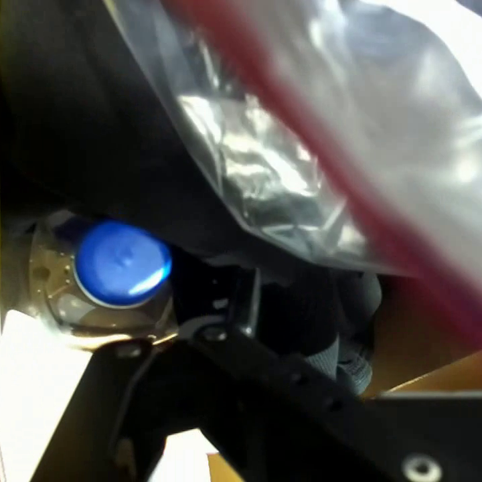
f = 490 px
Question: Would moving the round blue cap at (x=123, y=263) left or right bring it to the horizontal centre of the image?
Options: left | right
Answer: right

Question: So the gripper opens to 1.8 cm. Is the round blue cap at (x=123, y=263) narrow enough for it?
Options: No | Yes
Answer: No

